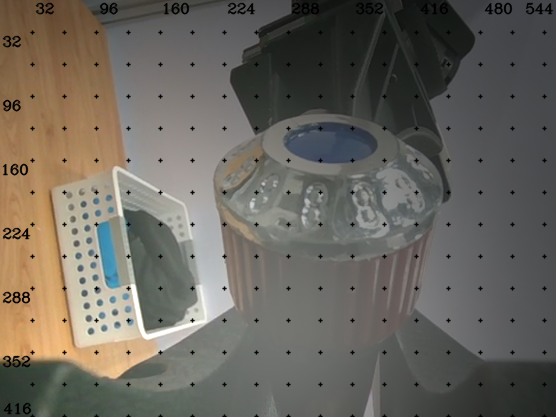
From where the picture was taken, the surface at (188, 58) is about 952 mm away.
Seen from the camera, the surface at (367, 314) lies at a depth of 78 mm.
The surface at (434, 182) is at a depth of 78 mm.
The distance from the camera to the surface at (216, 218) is 895 mm.
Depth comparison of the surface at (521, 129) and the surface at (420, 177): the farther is the surface at (521, 129).
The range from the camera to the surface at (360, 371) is 94 mm.
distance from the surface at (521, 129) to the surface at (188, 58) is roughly 636 mm
